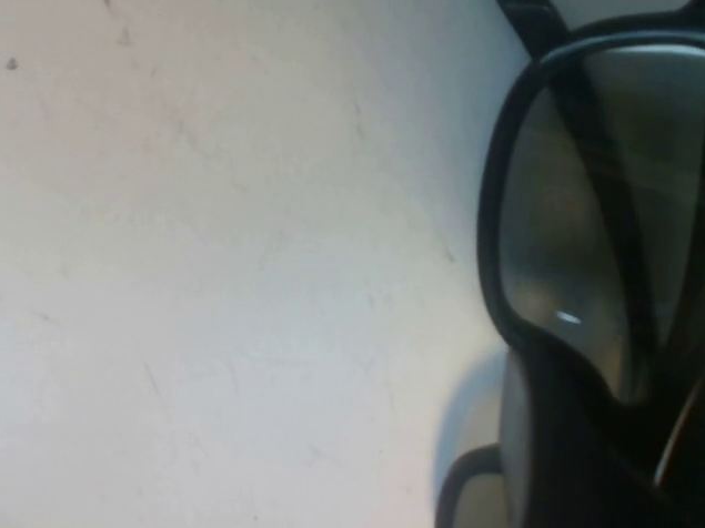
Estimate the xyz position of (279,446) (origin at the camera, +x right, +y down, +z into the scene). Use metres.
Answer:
(-0.017, 0.043, 0.159)

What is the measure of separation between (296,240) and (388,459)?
6.0 cm

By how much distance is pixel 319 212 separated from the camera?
137mm

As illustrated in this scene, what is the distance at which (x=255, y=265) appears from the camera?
0.468ft

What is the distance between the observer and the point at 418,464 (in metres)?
0.162

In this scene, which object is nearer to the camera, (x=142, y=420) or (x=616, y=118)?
(x=616, y=118)

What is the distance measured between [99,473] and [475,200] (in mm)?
115

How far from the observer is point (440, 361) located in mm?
151

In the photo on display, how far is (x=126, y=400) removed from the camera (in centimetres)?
16.0

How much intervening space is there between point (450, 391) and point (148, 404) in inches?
2.80

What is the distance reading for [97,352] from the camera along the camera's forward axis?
156 millimetres

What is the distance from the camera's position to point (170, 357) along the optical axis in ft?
0.504

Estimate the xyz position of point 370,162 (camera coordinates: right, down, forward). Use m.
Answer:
(0.003, -0.020, 0.131)

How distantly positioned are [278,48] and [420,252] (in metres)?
0.048

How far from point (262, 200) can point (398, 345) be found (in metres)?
0.043

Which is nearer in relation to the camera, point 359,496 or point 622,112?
point 622,112

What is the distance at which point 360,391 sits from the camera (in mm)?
156

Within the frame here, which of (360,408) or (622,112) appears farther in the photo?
(360,408)

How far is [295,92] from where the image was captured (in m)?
0.129

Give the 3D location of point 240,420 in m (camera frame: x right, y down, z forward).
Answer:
(-0.026, 0.037, 0.158)

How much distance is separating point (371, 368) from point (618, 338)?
0.172 feet
